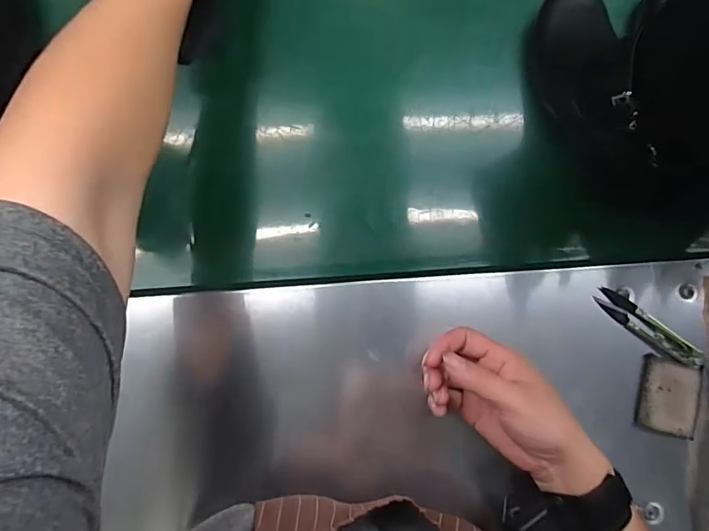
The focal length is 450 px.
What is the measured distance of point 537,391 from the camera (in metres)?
0.31

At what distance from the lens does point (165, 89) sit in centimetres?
31.3

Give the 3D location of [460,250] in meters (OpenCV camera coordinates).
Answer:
(0.201, -0.027, 0.809)

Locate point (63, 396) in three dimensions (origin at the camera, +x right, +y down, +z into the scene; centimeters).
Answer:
(-12.1, 5.5, 20.1)

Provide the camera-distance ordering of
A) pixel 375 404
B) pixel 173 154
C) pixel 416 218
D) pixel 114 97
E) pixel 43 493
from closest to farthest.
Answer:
pixel 43 493 → pixel 114 97 → pixel 173 154 → pixel 375 404 → pixel 416 218

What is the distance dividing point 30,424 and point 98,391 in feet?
0.12

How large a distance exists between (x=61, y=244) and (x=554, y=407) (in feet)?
1.04

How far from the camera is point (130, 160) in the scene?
28.7cm

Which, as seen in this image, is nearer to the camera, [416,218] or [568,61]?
[568,61]

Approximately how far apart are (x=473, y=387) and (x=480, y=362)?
0.03m

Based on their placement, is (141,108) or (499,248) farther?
(499,248)

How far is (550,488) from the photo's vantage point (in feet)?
1.06

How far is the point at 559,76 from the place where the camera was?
382 millimetres

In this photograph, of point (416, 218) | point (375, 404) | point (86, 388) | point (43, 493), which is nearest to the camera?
point (43, 493)

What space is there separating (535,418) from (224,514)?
0.21m

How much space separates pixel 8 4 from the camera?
42.2 cm

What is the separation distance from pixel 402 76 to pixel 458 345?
1036mm

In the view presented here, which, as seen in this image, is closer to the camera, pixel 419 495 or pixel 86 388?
pixel 86 388

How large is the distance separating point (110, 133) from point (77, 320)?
114mm

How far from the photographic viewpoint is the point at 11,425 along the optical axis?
18.4 cm

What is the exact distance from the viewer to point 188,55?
38.8 centimetres

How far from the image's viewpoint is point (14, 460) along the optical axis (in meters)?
0.18

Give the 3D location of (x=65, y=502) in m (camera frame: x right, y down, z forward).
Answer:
(-0.113, 0.093, 0.188)
